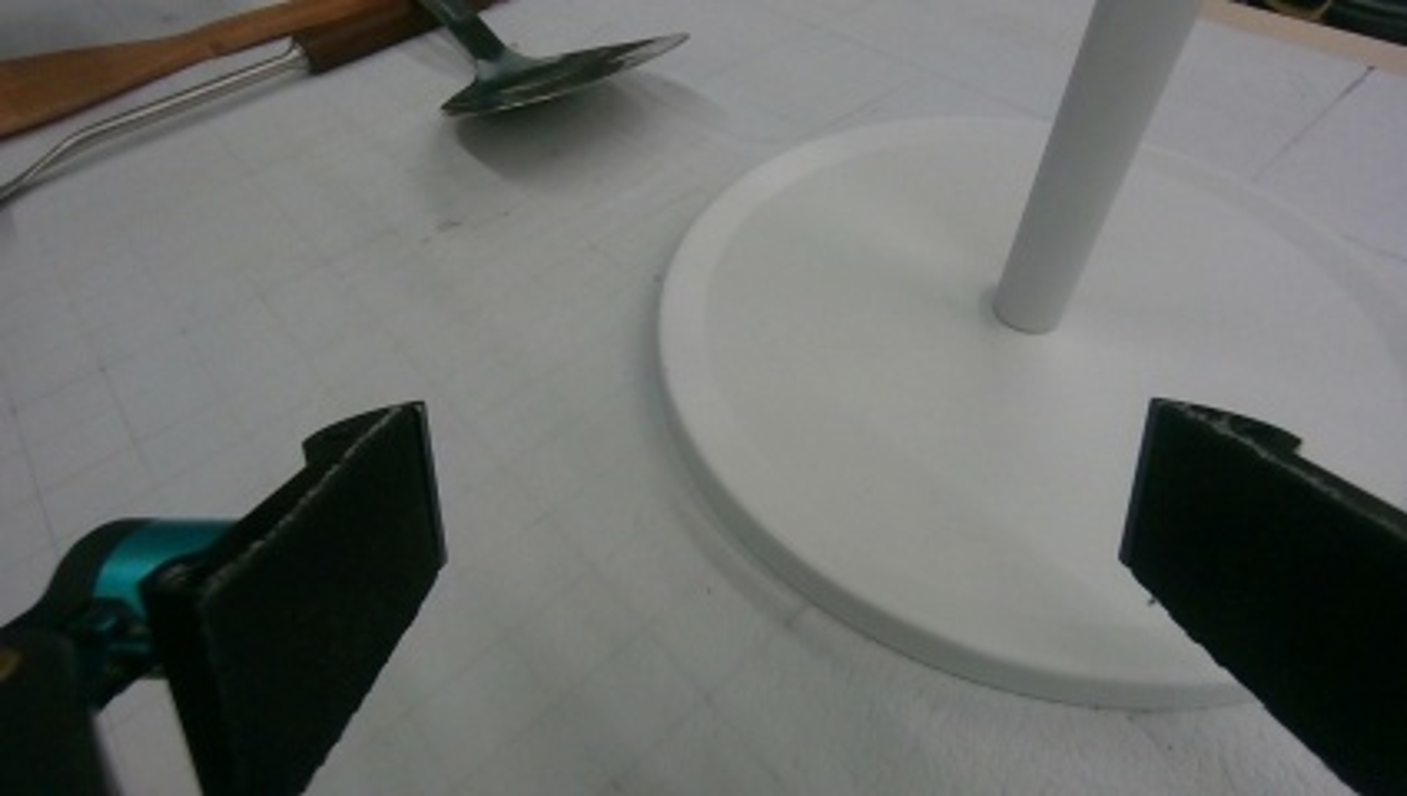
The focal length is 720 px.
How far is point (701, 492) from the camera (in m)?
0.180
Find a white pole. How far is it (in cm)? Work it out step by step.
Location: (1136, 34)
Opposite edges: (1051, 142), (1125, 171)
Size in pixels = √((1125 - 1051)² + (171 - 142)²) = 79 px
Real size ≈ 1.7 cm
Depth = focal length · real size / size in pixels = 720 · 1.7 / 79 = 15.5 cm
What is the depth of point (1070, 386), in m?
0.181
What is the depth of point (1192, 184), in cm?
23.5
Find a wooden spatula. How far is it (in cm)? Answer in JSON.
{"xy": [64, 81], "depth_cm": 33.6}
